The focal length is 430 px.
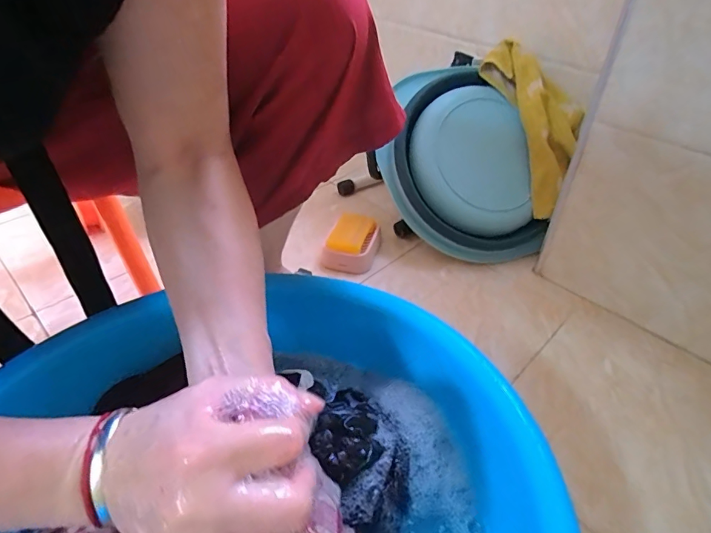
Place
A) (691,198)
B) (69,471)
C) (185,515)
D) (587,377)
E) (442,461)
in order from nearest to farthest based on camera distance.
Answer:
(185,515), (69,471), (442,461), (691,198), (587,377)

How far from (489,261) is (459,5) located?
20.85 inches

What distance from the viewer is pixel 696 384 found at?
0.573m

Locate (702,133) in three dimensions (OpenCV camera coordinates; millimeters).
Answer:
(406, -155, 471)

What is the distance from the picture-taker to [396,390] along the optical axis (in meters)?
0.461

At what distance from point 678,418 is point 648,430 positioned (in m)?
0.053

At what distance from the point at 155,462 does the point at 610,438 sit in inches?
20.81

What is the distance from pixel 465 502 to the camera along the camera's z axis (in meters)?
0.397

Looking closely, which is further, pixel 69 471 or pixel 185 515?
pixel 69 471

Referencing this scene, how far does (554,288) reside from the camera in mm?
726

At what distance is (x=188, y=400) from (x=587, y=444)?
490 mm

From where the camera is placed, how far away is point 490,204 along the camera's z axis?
2.428ft

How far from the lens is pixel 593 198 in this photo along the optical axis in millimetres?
629

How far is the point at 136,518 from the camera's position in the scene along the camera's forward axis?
22.1 centimetres

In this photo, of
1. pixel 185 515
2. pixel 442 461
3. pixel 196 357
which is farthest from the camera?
pixel 442 461

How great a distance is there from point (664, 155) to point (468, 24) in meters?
0.522

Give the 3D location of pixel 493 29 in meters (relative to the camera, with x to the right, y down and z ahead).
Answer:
(0.277, -0.473, 0.841)

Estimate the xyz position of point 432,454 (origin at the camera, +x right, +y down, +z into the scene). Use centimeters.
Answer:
(7.7, 18.7, 42.3)

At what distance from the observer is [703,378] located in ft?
1.907

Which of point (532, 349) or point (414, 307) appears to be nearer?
point (414, 307)

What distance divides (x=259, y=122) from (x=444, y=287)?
464 millimetres

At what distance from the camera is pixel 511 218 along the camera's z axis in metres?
0.760

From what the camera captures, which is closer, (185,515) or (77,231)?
(185,515)
